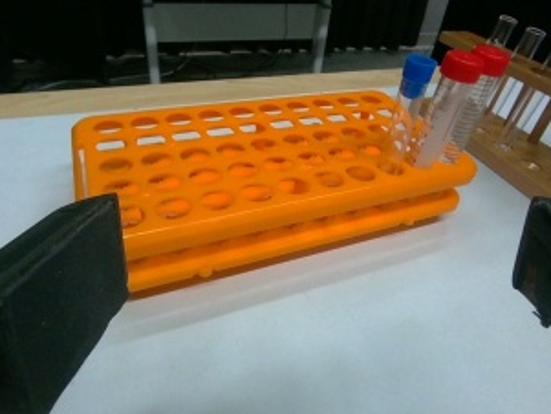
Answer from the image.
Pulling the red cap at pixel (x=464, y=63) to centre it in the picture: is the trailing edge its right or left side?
Right
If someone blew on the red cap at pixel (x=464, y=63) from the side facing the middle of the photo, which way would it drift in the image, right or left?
Right
